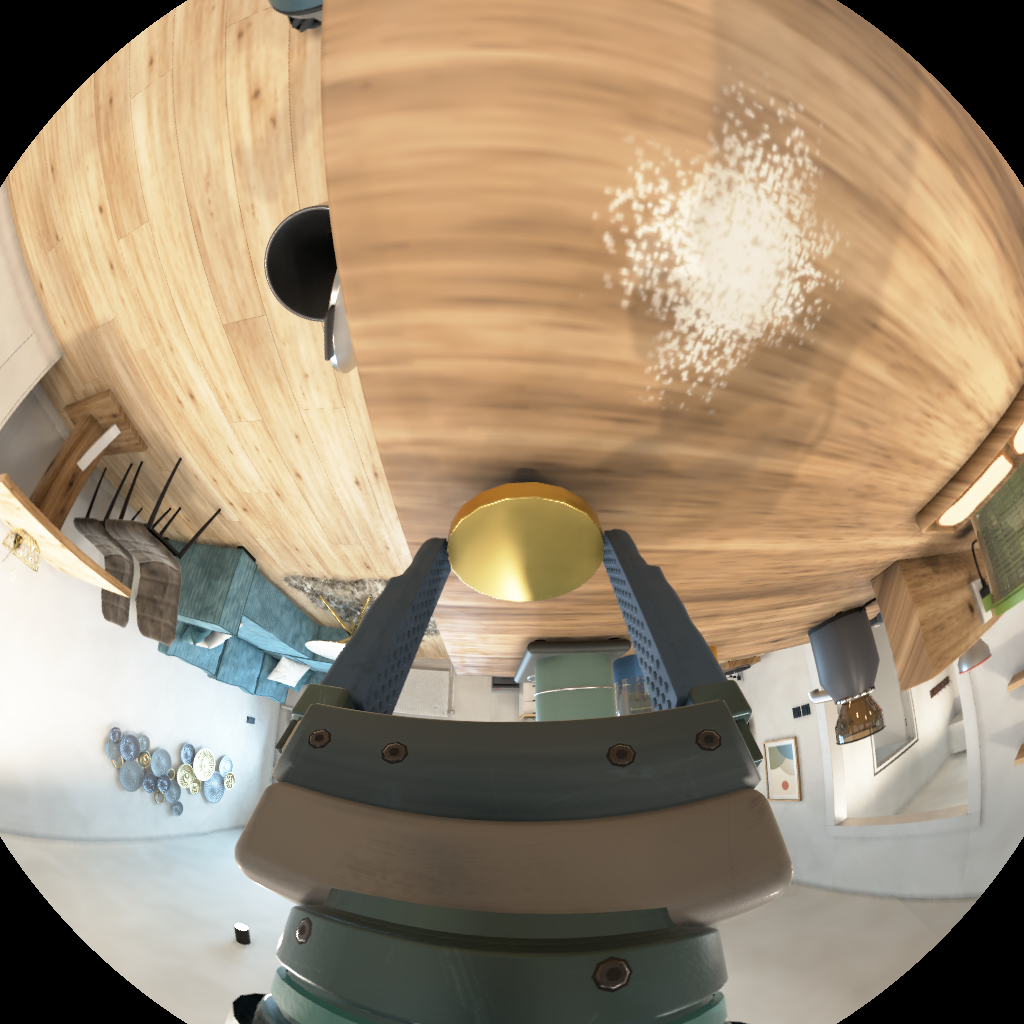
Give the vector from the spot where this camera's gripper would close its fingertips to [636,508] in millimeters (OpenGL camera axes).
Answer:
(63, 20, -28)

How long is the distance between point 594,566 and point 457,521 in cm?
6.9

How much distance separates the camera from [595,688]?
0.360m

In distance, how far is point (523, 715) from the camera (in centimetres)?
349.4

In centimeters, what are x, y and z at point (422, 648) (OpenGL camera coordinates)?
(-102.8, -156.7, -391.5)

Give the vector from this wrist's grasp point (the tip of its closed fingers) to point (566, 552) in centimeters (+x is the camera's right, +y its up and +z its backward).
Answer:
(1.8, -0.1, 0.3)

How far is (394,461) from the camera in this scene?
165 millimetres

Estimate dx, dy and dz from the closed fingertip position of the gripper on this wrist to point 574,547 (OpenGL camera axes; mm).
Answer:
(22, 2, 5)

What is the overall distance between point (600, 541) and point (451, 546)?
67 millimetres

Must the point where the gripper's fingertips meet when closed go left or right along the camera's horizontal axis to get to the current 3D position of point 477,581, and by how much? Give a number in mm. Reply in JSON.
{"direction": "left", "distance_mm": 24}

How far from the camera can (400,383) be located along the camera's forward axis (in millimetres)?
130

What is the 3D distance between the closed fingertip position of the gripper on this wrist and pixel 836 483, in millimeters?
210

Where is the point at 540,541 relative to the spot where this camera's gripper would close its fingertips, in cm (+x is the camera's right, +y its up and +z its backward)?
(0.6, 0.5, 0.8)

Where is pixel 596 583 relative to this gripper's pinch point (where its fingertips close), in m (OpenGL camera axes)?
(0.059, -0.038, -0.108)

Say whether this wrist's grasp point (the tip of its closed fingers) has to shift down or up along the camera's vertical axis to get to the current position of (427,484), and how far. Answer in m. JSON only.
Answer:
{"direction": "up", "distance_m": 0.031}

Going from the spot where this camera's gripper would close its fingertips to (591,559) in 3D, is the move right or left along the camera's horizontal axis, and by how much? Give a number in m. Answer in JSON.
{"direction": "right", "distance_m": 0.031}

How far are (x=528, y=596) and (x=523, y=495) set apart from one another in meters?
0.068

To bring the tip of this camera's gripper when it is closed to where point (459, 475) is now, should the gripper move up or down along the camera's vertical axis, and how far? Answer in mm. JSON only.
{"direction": "up", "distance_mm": 35}

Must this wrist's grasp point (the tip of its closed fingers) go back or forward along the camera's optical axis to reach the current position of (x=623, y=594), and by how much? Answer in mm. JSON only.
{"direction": "back", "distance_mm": 44}

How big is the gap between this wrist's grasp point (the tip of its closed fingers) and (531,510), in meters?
0.027
